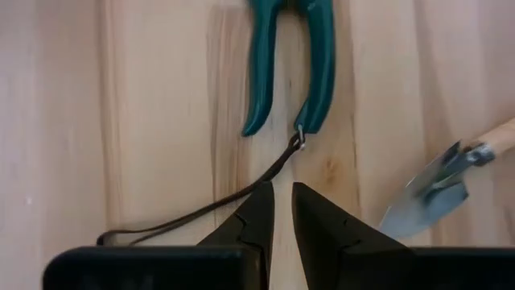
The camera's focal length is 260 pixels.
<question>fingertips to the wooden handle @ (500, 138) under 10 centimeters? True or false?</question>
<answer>False.</answer>
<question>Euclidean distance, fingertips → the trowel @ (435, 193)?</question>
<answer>12.9 centimeters.</answer>
